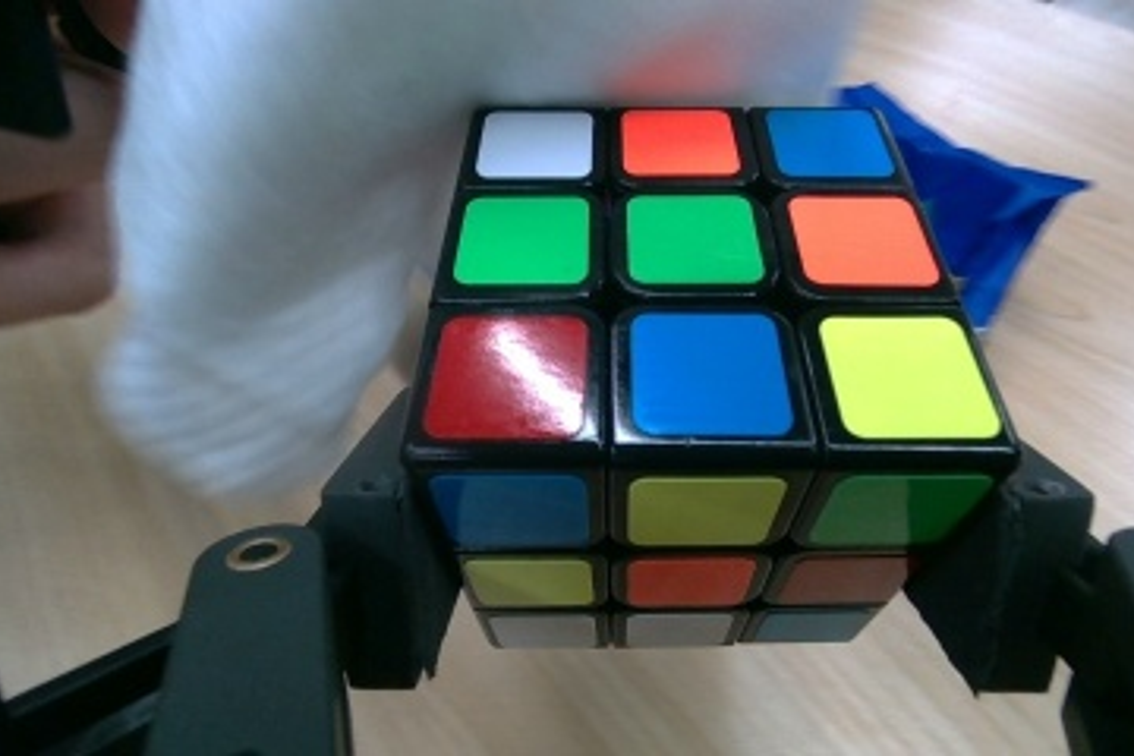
1. need width of the colour cube at x=707, y=436
Reply in plain English.
Edge to edge, the colour cube at x=707, y=436 spans 6.0 centimeters.
2. I need the length of the colour cube at x=707, y=436. Reply in plain English.
From one end to the other, the colour cube at x=707, y=436 is roughly 8.6 centimeters.
